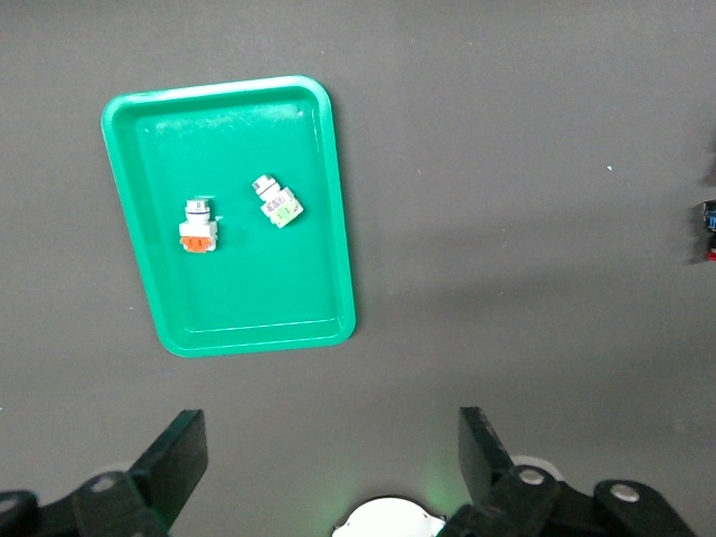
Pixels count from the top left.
How far does the camera sit from the orange-capped white switch near (198, 227)?
A) 52.7 cm B) 110.0 cm
A
Can you tell how far the spot at (581, 298) is from the camera?
A) 115.7 cm B) 58.4 cm
B
Work out whether the spot at (357, 158) or the spot at (646, 495) is the more distant one.
A) the spot at (357, 158) B) the spot at (646, 495)
A
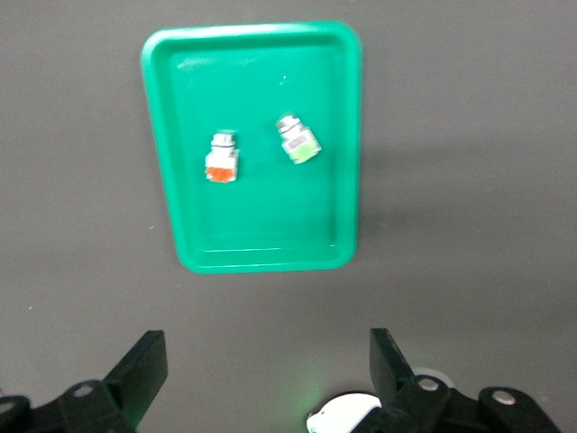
How far does the camera sit from the green tray near (262, 226)?
A) 53.2 cm B) 19.7 cm C) 87.5 cm D) 32.4 cm
A
Can you tell how far the orange-capped white switch near (221, 158) is from the camera?
A) 5.2 cm B) 10.9 cm C) 22.5 cm D) 46.5 cm
D
Work out whether the spot at (170, 267) or the spot at (162, 43) is the more distant one.
A) the spot at (170, 267) B) the spot at (162, 43)
A
